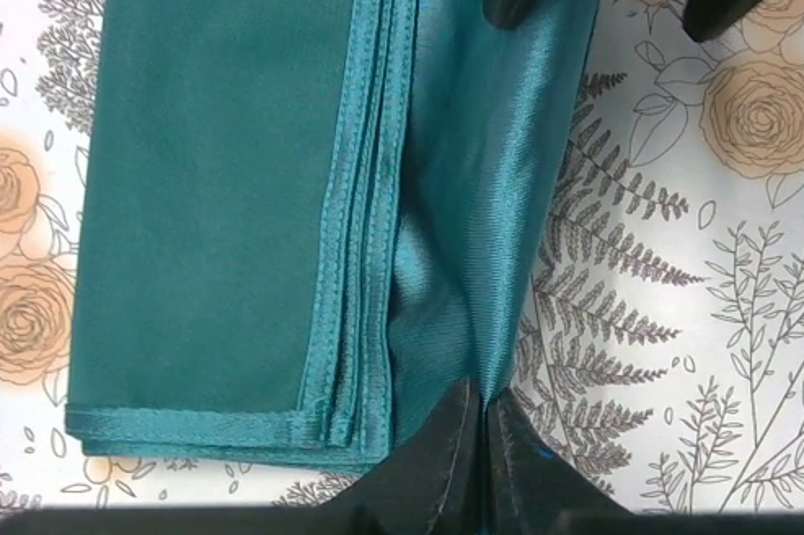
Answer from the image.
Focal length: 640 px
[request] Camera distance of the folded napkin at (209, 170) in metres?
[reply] 0.194 m
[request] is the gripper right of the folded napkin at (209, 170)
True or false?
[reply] true
